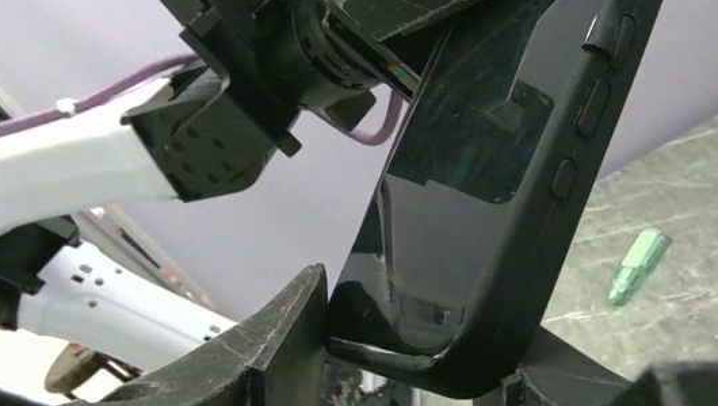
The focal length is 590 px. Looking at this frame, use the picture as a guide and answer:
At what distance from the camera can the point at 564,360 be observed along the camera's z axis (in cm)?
8.4

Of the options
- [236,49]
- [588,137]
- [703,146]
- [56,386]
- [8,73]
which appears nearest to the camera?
[588,137]

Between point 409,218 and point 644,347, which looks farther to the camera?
point 644,347

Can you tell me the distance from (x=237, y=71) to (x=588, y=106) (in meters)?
0.218

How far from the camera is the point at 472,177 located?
0.111 metres

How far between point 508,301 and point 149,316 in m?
0.405

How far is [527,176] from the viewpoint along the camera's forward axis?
0.319ft

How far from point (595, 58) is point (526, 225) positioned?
0.033 metres

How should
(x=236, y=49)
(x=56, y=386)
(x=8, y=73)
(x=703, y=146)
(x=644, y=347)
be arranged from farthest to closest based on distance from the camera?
1. (x=56, y=386)
2. (x=8, y=73)
3. (x=703, y=146)
4. (x=644, y=347)
5. (x=236, y=49)

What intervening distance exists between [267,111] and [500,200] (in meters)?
0.211

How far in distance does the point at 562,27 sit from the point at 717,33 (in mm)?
602

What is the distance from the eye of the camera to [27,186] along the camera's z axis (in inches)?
14.60

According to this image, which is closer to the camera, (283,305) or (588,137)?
(588,137)

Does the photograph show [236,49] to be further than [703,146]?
No

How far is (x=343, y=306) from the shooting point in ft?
0.409

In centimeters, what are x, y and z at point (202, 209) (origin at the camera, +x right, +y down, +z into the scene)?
(-19.5, 0.8, 77.0)

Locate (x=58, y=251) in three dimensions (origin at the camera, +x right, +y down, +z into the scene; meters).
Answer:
(-0.218, 0.036, 0.456)

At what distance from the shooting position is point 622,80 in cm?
10.1

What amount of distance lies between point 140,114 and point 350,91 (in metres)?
0.114

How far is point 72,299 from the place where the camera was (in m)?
0.439

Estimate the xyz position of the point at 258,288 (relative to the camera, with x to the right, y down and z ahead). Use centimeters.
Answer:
(-13.6, 11.8, 82.5)

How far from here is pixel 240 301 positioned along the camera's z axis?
840 mm

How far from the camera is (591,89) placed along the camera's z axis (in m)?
0.099
